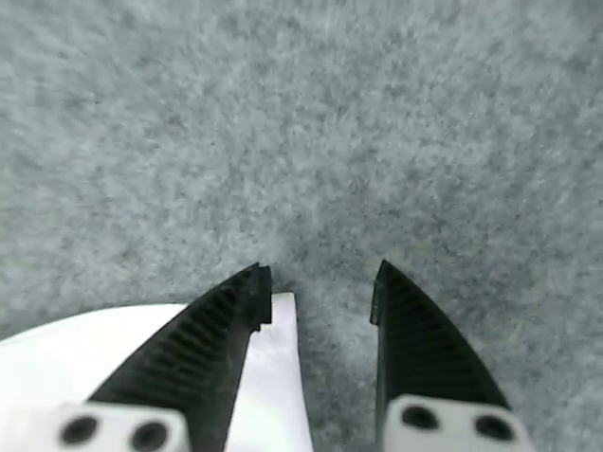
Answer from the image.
point (218, 216) camera depth = 5 in
more distant: point (245, 35) or point (355, 306) = Point (355, 306)
distance point (355, 306) to point (425, 157) = 2 in
point (49, 93) depth = 4 in
distance between point (218, 216) and point (245, 35) = 2 in
point (293, 358) observed depth = 5 in
depth at point (20, 209) = 5 in
point (425, 157) distance to camera = 5 in
